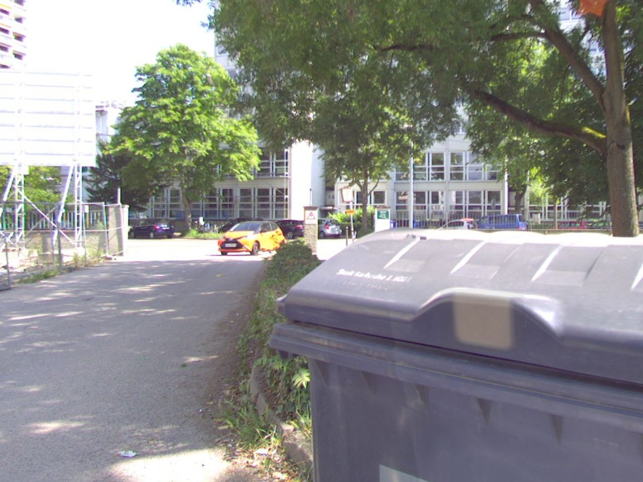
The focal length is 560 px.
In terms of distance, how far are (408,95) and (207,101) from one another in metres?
36.0

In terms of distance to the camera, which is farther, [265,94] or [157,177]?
[157,177]

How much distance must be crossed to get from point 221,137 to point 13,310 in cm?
3233

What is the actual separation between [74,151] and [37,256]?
183 inches

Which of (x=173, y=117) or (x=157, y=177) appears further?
(x=157, y=177)

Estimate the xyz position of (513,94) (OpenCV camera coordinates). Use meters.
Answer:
(4.35, -3.23, 12.14)

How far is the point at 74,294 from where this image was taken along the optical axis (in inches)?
496

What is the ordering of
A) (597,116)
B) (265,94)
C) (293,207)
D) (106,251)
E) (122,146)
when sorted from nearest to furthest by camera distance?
(265,94)
(597,116)
(106,251)
(122,146)
(293,207)

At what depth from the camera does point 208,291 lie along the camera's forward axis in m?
12.2

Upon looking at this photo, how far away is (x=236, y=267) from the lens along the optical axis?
1810cm

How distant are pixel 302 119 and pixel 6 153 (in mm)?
13959

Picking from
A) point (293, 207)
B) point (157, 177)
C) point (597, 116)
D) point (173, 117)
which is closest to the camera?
point (597, 116)

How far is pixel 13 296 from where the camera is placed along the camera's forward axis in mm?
12621

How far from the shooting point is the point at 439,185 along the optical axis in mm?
53473

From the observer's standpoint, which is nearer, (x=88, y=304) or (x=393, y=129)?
(x=88, y=304)

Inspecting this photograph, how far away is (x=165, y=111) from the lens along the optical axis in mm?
40888

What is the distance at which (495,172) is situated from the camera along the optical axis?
169ft

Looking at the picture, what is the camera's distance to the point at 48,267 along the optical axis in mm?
16316

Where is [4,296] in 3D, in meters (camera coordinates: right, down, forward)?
(-6.67, 1.13, 12.55)

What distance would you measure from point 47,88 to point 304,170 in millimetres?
31785

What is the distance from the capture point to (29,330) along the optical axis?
833 centimetres

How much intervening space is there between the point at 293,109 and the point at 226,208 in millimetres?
41379

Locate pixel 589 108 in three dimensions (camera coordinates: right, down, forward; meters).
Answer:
(8.15, -3.91, 16.07)
